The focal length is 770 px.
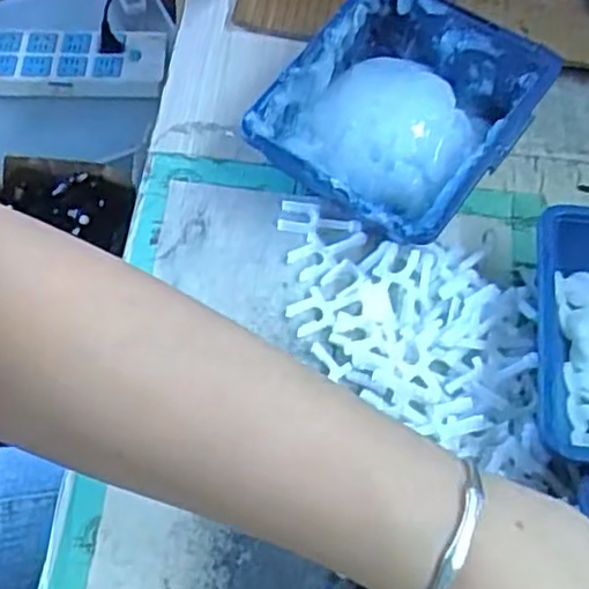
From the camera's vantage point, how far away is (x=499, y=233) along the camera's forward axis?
15.68 inches

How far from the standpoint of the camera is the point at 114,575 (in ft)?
0.984

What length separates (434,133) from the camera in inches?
15.22

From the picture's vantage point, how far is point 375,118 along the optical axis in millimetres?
393

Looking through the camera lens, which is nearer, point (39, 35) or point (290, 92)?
point (290, 92)

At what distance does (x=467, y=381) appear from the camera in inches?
13.43

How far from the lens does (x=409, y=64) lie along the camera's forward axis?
1.346ft

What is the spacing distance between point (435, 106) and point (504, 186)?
0.196ft

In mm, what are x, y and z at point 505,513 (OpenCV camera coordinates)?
(56, 59, 210)

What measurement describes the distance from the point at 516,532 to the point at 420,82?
0.257m

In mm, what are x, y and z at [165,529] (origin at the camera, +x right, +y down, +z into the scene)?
(-52, 96, 312)

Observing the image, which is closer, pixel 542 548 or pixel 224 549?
pixel 542 548

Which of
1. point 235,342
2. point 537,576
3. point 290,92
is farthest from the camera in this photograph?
point 290,92

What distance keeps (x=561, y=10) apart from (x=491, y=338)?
0.240 m

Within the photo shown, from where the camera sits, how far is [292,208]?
39.6 centimetres

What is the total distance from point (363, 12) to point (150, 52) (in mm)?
624

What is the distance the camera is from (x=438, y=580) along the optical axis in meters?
0.202

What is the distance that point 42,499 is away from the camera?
0.366m

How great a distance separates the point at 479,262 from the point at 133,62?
70.4 cm

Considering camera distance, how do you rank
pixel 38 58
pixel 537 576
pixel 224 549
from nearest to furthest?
pixel 537 576, pixel 224 549, pixel 38 58

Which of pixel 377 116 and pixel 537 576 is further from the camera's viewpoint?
pixel 377 116

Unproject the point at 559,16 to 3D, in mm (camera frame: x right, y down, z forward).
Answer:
(158, -166, 470)

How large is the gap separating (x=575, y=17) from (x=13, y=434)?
403mm
